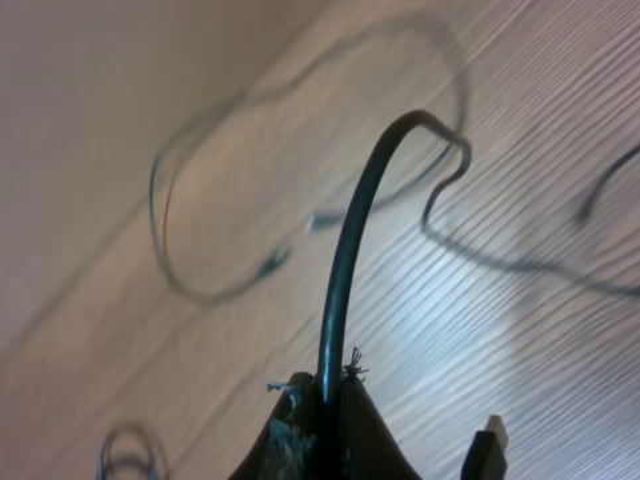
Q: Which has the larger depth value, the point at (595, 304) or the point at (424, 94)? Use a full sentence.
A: Of the point at (595, 304) and the point at (424, 94), the camera is farther from the point at (424, 94).
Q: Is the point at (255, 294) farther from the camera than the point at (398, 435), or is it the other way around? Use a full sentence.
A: Between the point at (398, 435) and the point at (255, 294), the one that lies farther from the camera is the point at (255, 294).
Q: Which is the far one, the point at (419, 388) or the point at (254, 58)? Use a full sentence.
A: Depth comparison of the point at (419, 388) and the point at (254, 58): the farther is the point at (254, 58).
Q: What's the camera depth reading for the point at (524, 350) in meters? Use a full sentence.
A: The estimated depth of the point at (524, 350) from the camera is 0.380 m.
